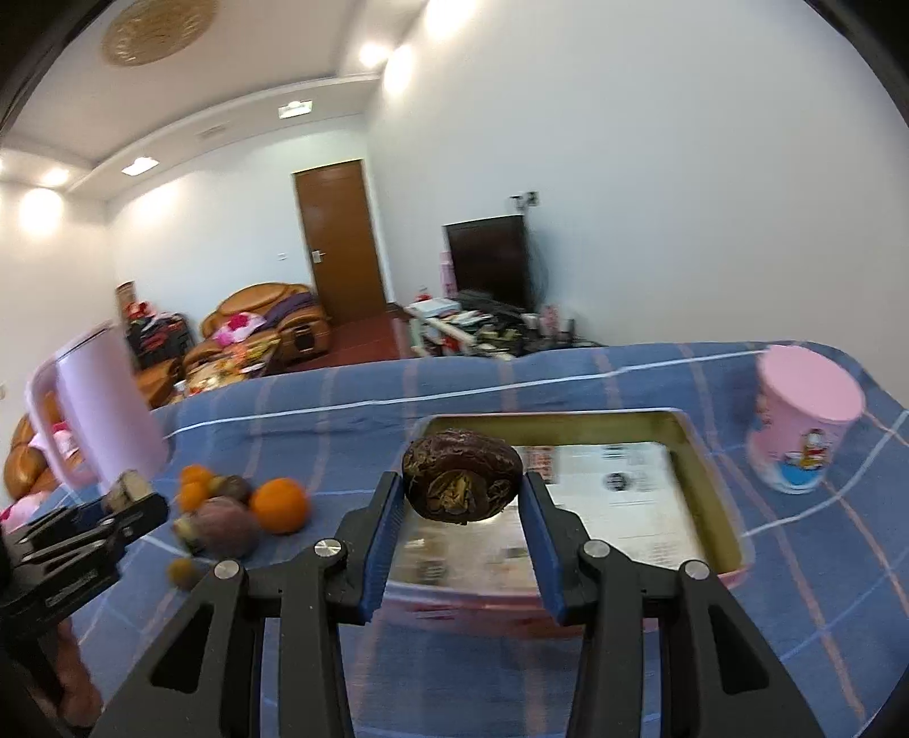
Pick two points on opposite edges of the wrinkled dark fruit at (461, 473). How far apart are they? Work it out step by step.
True size ~ 3.2 cm
Opposite edges: (455, 524), (467, 430)
Size in pixels = sqrt((467 - 455)**2 + (524 - 430)**2) = 95 px
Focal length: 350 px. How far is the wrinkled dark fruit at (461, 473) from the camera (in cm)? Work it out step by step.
Depth = focal length * true size / size in pixels = 350 * 3.2 / 95 = 11.8 cm
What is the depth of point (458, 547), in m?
0.211
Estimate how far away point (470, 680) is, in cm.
12.9
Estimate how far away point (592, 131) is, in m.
0.953
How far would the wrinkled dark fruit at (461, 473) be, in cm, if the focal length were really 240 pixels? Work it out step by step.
Depth = focal length * true size / size in pixels = 240 * 3.2 / 95 = 8.1 cm
